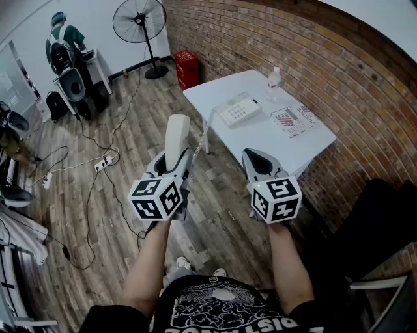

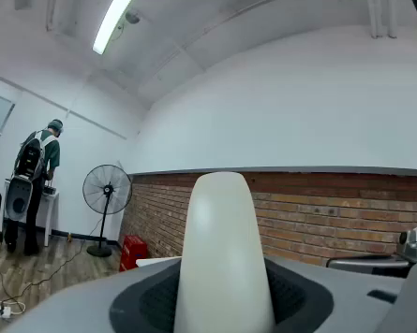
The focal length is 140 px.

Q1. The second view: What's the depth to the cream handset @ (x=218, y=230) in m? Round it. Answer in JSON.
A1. {"estimate_m": 0.1}

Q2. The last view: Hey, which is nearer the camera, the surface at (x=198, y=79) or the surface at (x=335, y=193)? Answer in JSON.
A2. {"estimate": "surface at (x=335, y=193)"}

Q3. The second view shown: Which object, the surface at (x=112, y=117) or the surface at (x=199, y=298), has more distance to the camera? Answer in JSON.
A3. {"estimate": "surface at (x=112, y=117)"}

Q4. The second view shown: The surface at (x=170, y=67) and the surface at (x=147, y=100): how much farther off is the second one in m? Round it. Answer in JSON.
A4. {"estimate_m": 0.9}

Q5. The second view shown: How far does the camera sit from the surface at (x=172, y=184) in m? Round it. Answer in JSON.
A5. {"estimate_m": 1.7}

